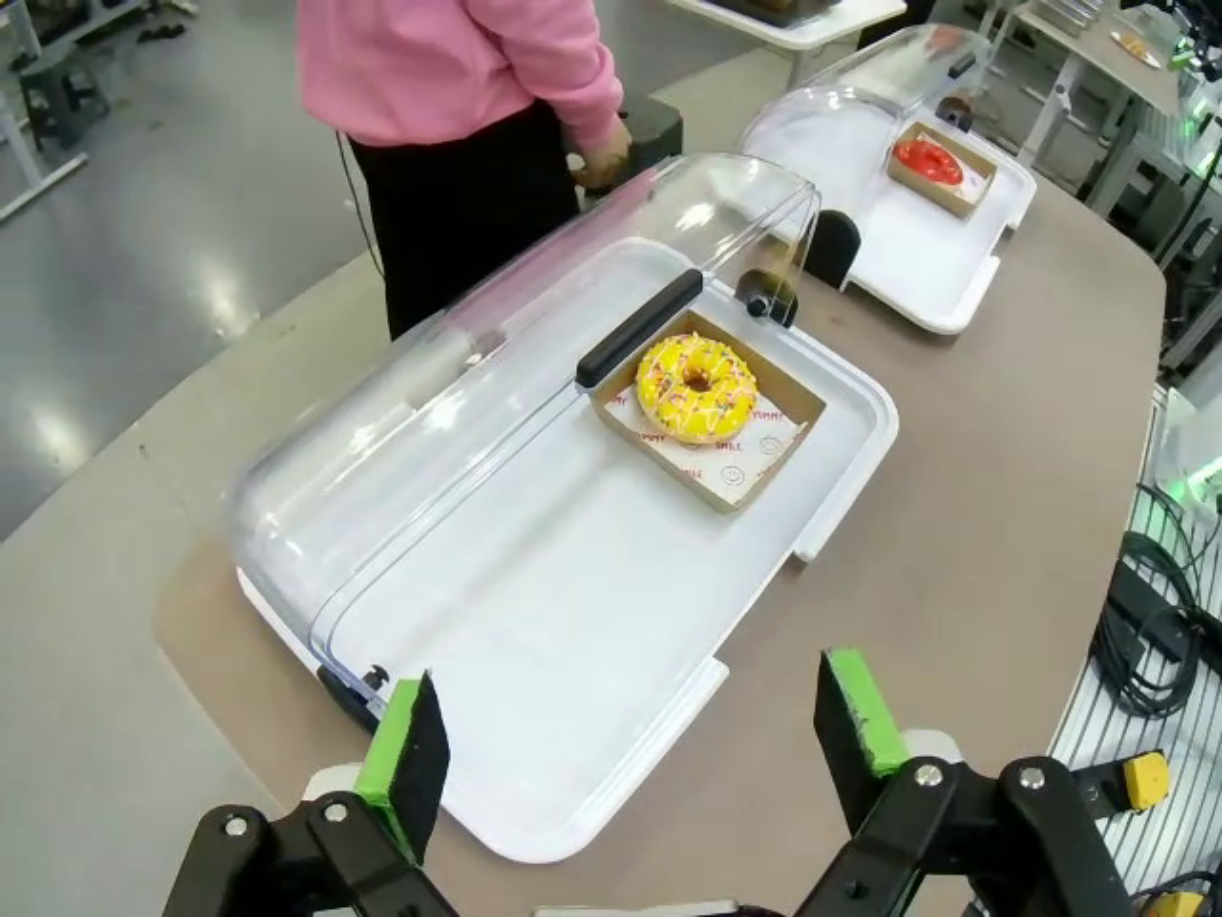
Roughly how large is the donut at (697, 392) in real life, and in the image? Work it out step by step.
True span: about 9.0 cm
Opposite edges: (643, 363), (748, 416)
Span in the image = sqrt((748 - 643)^2 + (416 - 363)^2) = 118 px
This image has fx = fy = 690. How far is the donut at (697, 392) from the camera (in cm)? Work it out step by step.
Depth = focal length * true span / span in the image = 690 * 9.0 / 118 = 52.6 cm
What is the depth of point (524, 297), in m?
0.363
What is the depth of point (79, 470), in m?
1.436
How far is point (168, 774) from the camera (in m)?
1.117
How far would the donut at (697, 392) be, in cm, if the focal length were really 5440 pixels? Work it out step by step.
Depth = focal length * true span / span in the image = 5440 * 9.0 / 118 = 414.9 cm
